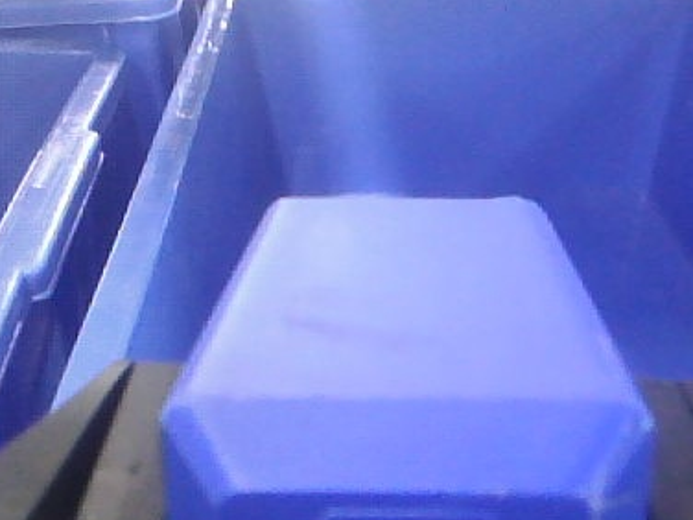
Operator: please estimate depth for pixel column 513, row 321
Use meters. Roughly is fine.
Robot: 0.10 meters
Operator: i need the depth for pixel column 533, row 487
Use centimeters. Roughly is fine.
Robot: 7 centimeters
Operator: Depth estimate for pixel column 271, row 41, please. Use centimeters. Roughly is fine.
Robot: 63 centimeters
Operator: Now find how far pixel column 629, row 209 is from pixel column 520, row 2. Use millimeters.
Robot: 181 millimeters
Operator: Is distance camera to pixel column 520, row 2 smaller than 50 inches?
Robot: yep
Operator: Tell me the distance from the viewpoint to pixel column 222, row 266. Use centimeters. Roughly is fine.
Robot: 48 centimeters
